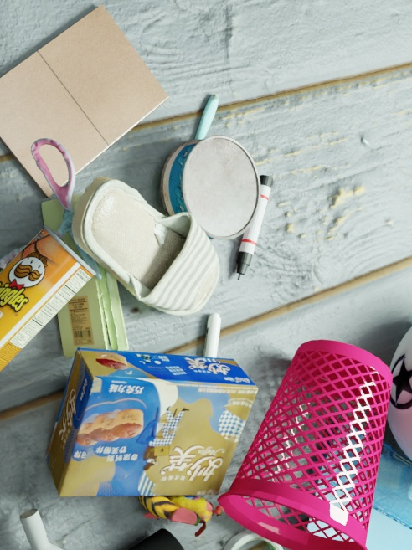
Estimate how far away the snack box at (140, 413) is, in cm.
87.7
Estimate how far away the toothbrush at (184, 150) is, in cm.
98.7
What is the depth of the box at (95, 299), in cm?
88.9
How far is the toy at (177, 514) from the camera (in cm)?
91.4
